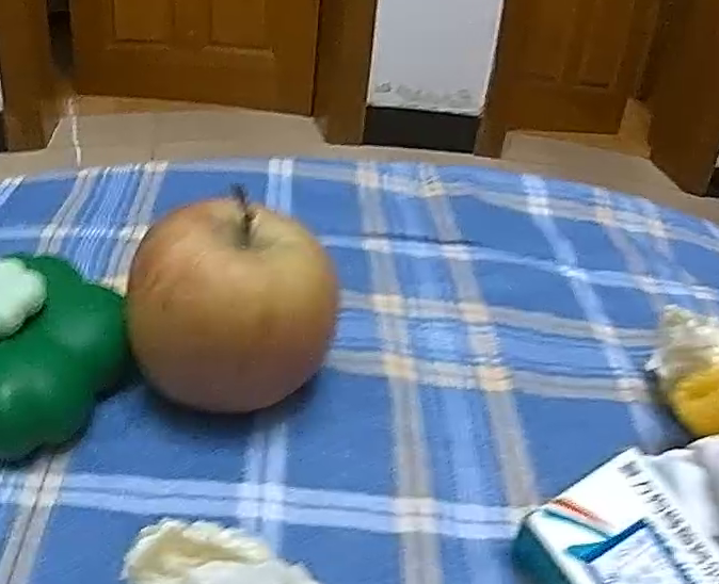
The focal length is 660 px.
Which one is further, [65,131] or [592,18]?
[592,18]

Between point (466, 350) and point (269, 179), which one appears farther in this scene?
point (269, 179)

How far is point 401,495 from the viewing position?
0.194m

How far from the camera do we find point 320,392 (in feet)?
0.737

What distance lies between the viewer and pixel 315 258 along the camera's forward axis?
0.204m

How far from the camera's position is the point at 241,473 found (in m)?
0.190

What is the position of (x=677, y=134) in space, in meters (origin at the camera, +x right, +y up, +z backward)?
(1.244, 0.658, -2.289)

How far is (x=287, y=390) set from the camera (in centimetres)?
20.0

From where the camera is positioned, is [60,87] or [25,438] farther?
[60,87]

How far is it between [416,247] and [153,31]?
1.877 meters

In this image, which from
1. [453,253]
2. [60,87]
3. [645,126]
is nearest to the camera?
[453,253]

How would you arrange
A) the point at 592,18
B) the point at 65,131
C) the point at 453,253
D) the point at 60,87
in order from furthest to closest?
the point at 592,18 → the point at 60,87 → the point at 65,131 → the point at 453,253

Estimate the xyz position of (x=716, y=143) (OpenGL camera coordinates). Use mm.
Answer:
(1333, 611, -2139)

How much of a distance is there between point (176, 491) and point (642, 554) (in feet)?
0.455

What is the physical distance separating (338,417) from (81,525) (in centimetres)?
9.1

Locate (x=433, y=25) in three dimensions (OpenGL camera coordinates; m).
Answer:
(0.234, 0.748, -1.726)

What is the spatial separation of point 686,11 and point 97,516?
267.5cm

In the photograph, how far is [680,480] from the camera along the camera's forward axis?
19.6 centimetres

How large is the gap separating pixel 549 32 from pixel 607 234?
2017 millimetres

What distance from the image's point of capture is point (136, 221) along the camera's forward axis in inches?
11.96

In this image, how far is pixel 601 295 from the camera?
0.316 metres

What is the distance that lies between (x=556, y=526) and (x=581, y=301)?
159 mm

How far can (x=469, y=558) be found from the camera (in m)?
0.179
